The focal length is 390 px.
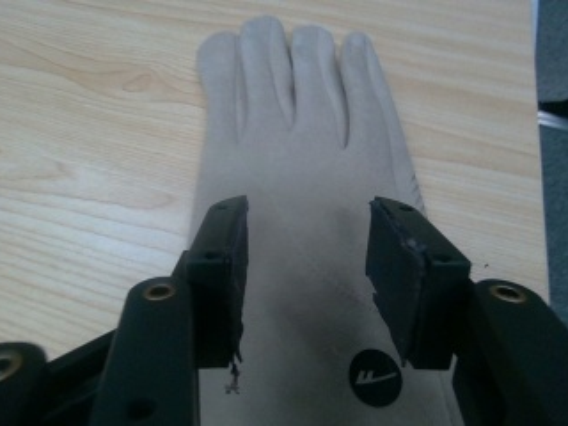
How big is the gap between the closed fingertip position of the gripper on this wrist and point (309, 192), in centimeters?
3.9

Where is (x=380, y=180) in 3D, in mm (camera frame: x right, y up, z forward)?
(39, 13, 157)

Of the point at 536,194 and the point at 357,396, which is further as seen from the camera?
the point at 536,194

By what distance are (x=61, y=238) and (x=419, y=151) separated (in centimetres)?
15.1

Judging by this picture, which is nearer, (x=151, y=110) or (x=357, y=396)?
(x=357, y=396)

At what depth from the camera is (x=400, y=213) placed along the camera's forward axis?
9.3cm

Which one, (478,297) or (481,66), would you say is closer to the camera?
(478,297)

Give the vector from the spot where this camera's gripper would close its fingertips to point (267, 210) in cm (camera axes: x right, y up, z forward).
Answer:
(-1.1, 0.7, 3.2)

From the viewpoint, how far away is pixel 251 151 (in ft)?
0.536

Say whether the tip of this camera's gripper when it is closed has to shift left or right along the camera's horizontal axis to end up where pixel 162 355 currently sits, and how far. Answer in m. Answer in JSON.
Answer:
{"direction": "left", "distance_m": 0.022}

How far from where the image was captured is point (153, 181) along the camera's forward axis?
15.7 cm

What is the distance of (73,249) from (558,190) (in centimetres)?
108.3

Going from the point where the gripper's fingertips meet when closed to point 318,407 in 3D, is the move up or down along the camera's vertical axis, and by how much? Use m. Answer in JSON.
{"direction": "down", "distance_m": 0.041}

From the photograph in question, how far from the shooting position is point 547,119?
3.454 ft

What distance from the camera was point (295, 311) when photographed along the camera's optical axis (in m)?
0.115

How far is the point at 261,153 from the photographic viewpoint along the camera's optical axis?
0.163 m

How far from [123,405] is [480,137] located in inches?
7.06

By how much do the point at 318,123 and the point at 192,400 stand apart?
0.462 ft

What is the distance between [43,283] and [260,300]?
7.8 centimetres

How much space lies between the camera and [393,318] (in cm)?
8.7

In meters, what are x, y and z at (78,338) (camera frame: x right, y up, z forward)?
(-0.067, -0.041, 0.123)

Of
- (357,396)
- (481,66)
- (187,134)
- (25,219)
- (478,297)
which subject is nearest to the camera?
(478,297)

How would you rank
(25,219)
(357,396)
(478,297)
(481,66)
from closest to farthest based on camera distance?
1. (478,297)
2. (357,396)
3. (25,219)
4. (481,66)

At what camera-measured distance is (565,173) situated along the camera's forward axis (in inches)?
37.97

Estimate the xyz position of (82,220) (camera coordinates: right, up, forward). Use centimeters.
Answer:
(-7.8, -0.3, 14.6)

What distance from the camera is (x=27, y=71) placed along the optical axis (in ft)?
0.626

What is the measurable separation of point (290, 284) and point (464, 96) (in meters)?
0.136
